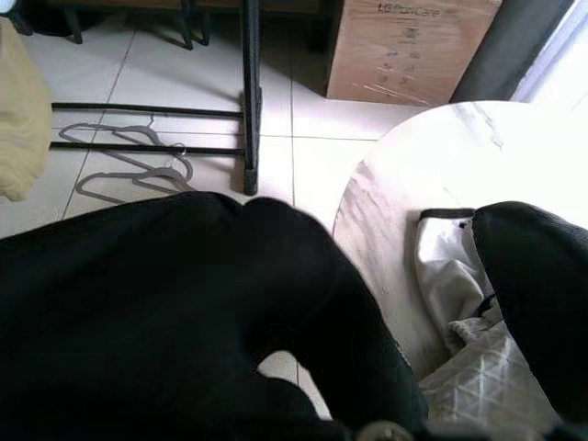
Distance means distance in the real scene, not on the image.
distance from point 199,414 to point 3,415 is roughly 2.7 cm
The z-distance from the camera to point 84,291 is 7.1 cm.
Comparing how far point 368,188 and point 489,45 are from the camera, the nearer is point 368,188.
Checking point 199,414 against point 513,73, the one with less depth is point 199,414.
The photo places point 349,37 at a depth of 94.9 cm.
